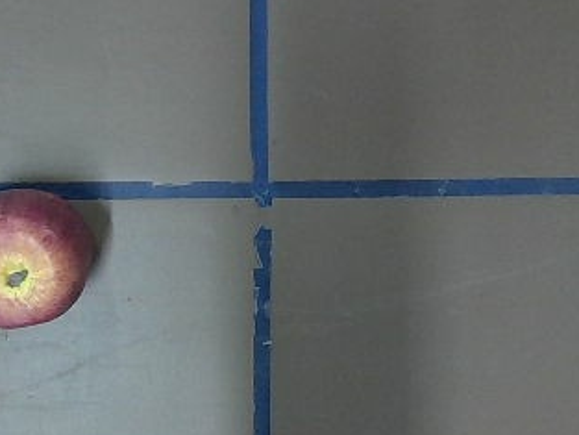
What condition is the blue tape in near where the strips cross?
Torn and ragged, with a gap
Distance of the surface at (535, 369) from the lens (centimeters)?
53.4
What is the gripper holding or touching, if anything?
No gripper is visible in the photo, so nothing can be seen being held or touched by it.
What's the distance to the red apple at pixel (19, 261) from the camera position (centimeters)?
43.3
Can you tell how far the surface at (82, 184) is from the camera (centimeters)?
48.5
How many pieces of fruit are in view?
There is one piece of fruit in view.
